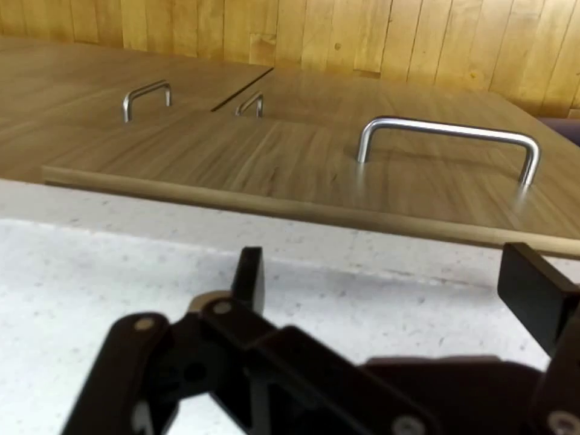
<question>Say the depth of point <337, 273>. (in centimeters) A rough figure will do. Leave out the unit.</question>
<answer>18</answer>
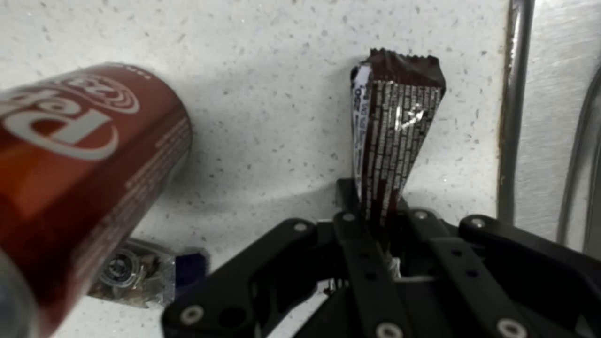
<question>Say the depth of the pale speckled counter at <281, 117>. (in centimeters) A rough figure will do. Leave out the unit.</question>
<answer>16</answer>
